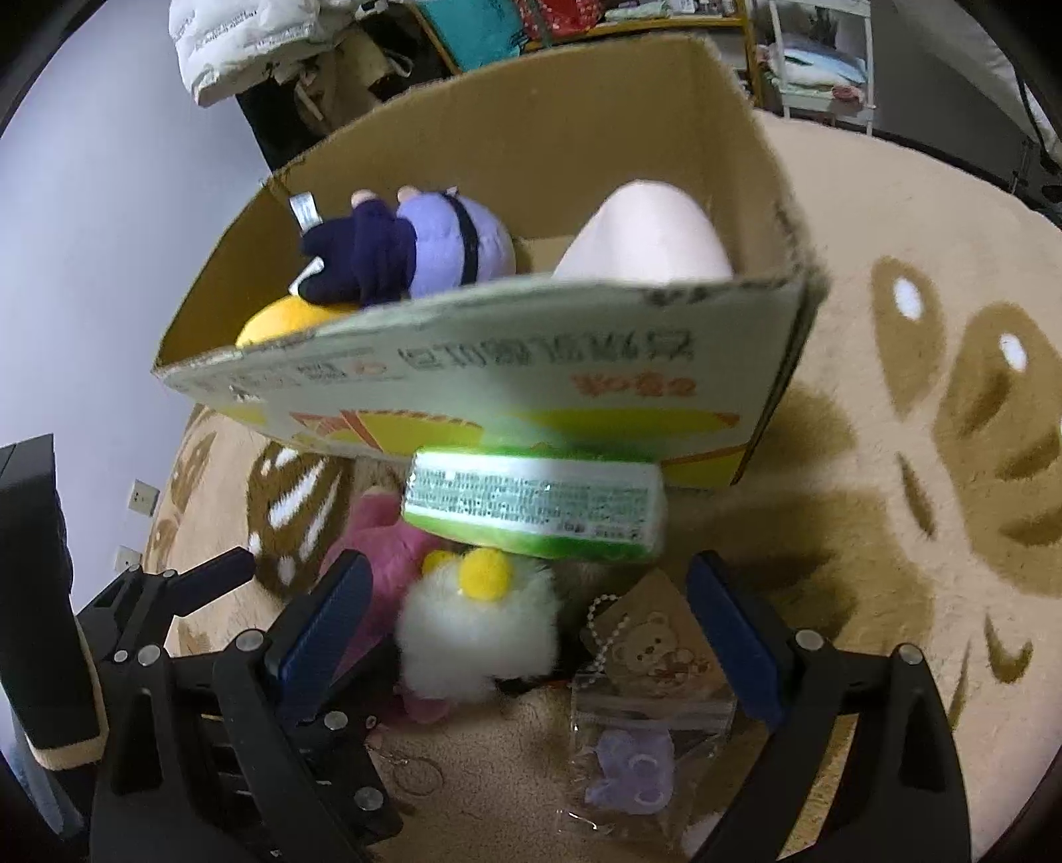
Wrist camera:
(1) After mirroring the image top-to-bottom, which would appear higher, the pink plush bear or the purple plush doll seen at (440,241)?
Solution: The pink plush bear.
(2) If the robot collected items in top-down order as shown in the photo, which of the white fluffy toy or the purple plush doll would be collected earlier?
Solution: The purple plush doll.
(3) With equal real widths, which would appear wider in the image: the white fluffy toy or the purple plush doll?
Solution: The white fluffy toy.
